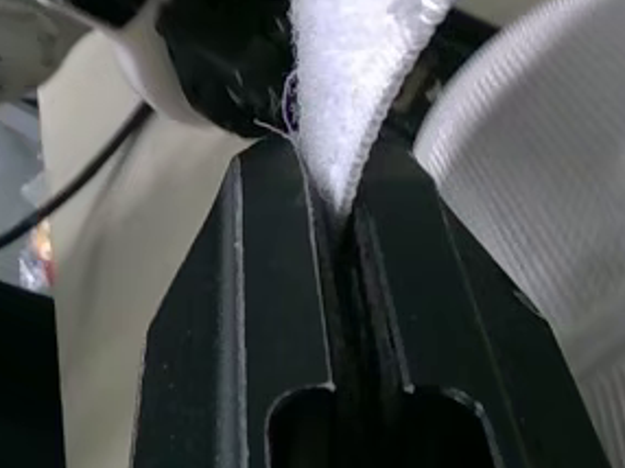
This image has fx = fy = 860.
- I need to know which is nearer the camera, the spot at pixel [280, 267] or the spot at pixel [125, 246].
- The spot at pixel [280, 267].
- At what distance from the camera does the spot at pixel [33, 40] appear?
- About 22.5 cm.
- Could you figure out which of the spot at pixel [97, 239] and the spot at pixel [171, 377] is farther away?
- The spot at pixel [97, 239].
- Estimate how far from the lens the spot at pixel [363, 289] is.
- About 7.0 cm.
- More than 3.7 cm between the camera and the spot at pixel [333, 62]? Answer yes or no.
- Yes.
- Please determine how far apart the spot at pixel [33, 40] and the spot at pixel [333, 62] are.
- About 16.9 cm.
